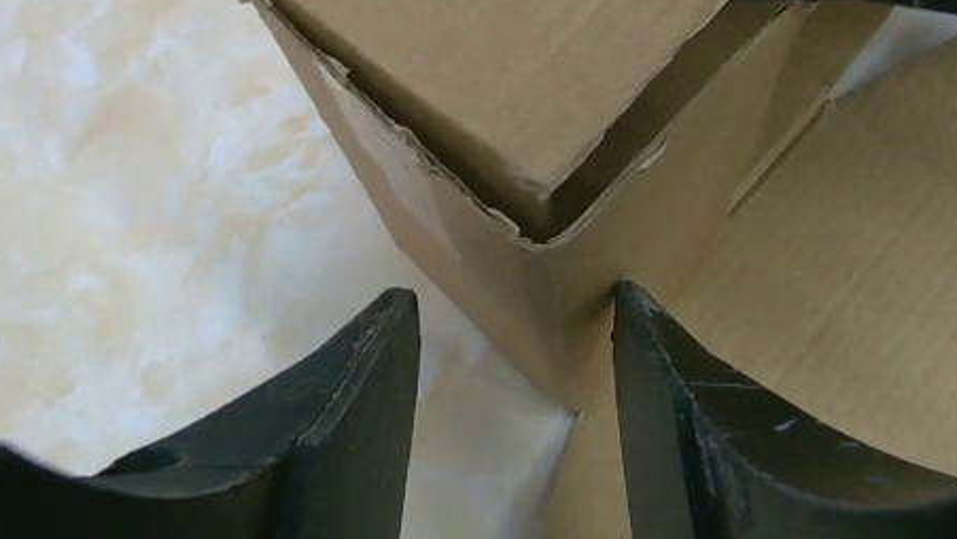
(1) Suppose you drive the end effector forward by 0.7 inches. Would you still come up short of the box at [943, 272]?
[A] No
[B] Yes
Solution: B
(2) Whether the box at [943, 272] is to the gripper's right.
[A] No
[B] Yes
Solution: B
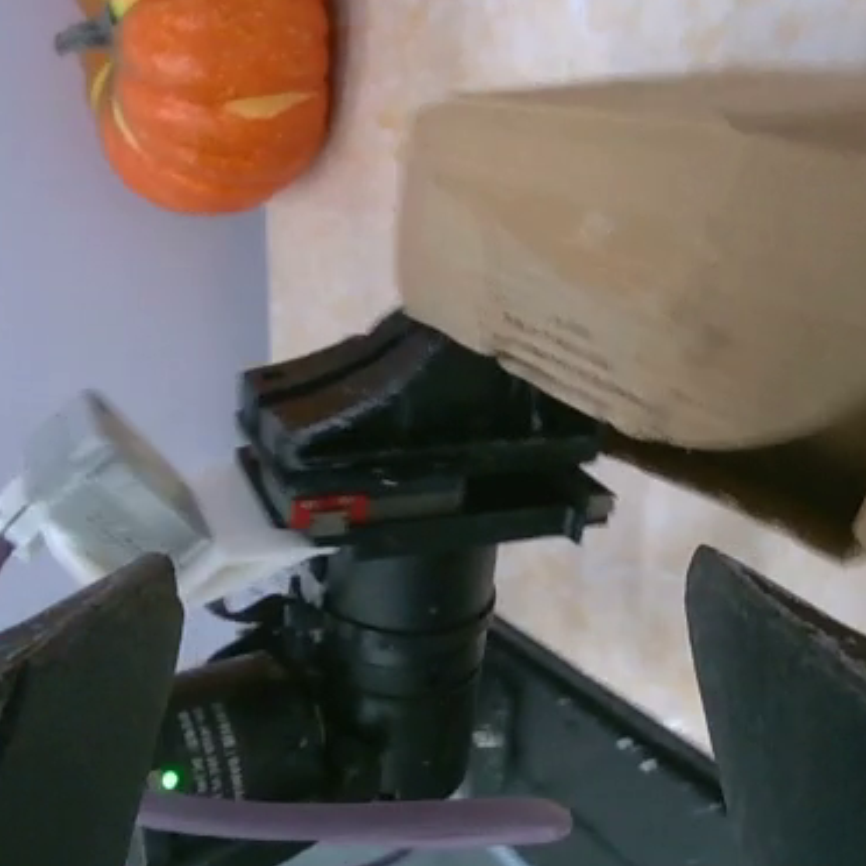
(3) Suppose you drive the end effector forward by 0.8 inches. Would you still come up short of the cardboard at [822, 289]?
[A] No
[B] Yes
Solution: B
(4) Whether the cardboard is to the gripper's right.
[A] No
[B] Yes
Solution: B
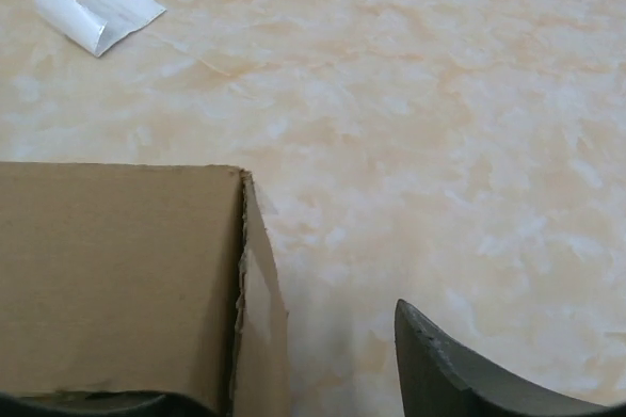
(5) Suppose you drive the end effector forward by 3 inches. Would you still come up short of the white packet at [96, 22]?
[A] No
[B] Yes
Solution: B
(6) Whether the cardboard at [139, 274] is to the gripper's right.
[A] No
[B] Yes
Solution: A
